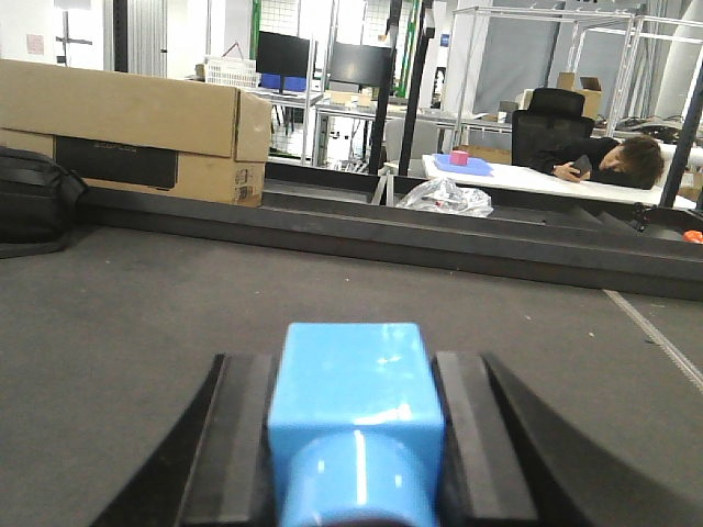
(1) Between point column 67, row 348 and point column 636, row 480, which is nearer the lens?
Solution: Point column 636, row 480.
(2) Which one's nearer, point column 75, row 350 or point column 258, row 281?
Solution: Point column 75, row 350.
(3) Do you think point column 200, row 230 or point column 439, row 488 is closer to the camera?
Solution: Point column 439, row 488.
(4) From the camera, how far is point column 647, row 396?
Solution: 68.3cm.
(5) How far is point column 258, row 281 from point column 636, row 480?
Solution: 83.8cm.
